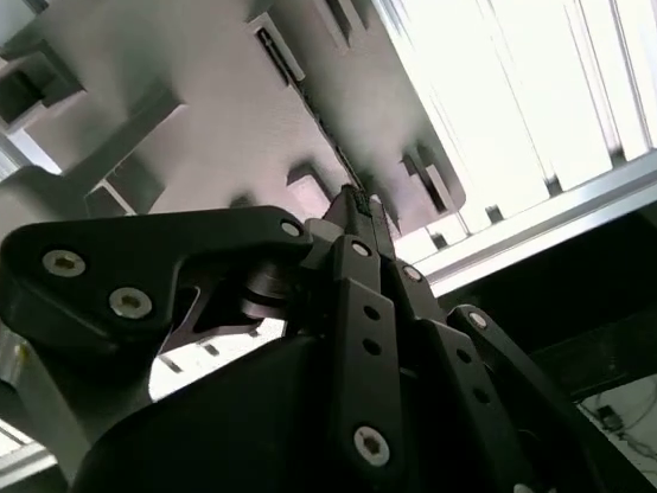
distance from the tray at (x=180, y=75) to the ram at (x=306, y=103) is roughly 7 cm
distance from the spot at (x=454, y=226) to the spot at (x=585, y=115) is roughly 10 cm
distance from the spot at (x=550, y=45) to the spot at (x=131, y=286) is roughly 26 cm
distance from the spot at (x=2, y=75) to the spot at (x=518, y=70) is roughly 27 cm
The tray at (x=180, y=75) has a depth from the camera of 25 cm.
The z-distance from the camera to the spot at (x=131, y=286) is 8 cm.
